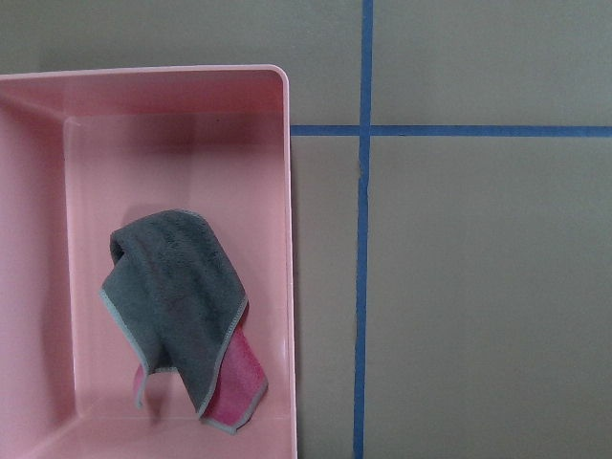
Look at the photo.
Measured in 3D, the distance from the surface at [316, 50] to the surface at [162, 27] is 6 inches.
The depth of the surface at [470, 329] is 17 inches.
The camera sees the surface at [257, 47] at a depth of 17 inches.
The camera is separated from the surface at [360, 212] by 17 inches.
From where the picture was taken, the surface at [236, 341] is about 17 inches away.
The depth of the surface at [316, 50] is 17 inches.
